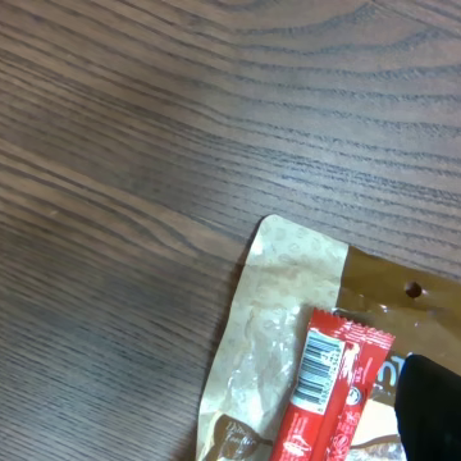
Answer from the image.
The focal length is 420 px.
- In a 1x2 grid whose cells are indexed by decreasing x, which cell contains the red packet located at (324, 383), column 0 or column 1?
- column 0
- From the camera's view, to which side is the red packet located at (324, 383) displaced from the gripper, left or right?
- right
